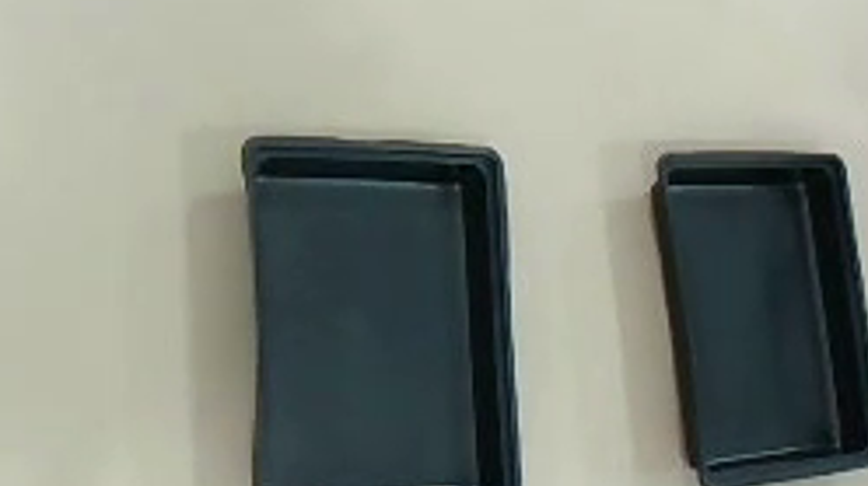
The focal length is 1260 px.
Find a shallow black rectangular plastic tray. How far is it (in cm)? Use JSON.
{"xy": [379, 243], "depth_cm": 64.5}
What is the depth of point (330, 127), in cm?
63.9
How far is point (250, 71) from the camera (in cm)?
62.6
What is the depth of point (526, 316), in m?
0.672
